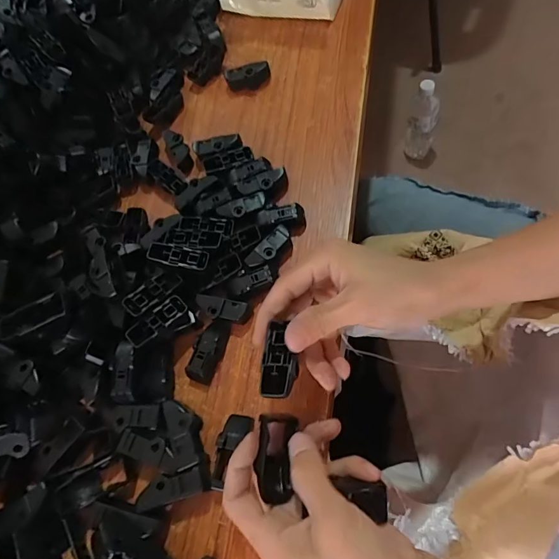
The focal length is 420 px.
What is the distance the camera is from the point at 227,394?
1.050 feet

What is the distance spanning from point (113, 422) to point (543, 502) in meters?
0.29

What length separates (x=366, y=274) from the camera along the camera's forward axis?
0.25 m

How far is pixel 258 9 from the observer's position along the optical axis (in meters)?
0.46

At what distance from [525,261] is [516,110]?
3.568 feet

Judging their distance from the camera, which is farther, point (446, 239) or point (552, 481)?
point (446, 239)

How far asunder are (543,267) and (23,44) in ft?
1.68

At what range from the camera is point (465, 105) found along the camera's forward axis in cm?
113.0

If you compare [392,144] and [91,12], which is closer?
[91,12]

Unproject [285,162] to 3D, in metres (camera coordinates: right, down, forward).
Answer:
(0.006, -0.111, 0.393)

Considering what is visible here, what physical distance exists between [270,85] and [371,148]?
762 mm

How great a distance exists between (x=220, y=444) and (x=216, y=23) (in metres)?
0.44

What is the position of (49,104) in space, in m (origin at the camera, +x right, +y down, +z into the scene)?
(-0.221, -0.169, 0.405)

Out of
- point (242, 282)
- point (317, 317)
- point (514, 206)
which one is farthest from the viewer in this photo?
point (514, 206)

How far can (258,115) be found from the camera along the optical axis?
0.43 m

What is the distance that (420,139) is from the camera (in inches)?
39.71

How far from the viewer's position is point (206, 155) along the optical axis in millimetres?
391

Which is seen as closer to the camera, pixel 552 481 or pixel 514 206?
pixel 552 481

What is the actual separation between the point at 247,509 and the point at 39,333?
0.20 meters

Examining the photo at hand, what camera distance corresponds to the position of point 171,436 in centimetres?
29.6

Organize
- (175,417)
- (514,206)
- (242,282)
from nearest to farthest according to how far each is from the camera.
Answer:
(175,417) → (242,282) → (514,206)

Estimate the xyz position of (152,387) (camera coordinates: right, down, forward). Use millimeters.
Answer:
(-95, 81, 319)

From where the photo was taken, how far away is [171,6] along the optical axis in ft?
1.52
